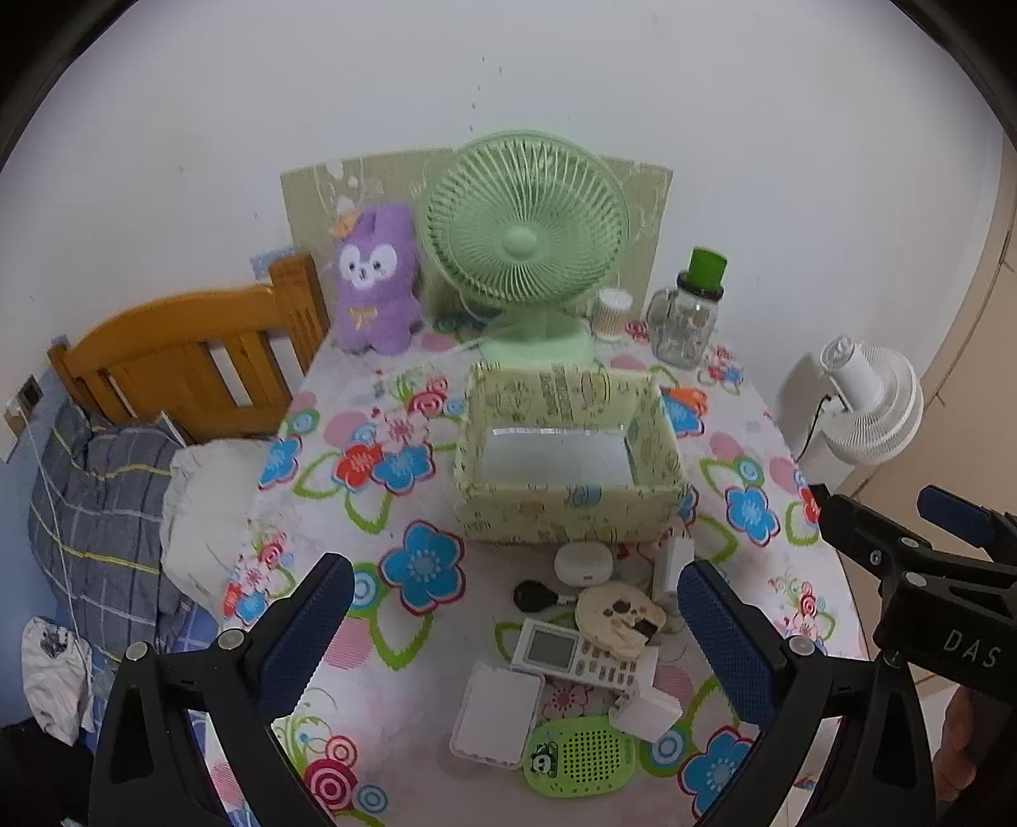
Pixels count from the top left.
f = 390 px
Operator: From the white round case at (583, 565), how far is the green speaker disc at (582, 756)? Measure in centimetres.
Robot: 17.4 centimetres
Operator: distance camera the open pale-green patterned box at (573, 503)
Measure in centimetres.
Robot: 30.4 centimetres
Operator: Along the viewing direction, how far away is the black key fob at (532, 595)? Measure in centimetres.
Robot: 33.6 centimetres
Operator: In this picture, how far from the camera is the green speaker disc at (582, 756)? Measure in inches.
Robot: 9.4 inches
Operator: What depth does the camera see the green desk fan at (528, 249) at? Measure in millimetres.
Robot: 349 millimetres
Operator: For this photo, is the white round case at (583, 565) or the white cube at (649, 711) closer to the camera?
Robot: The white cube
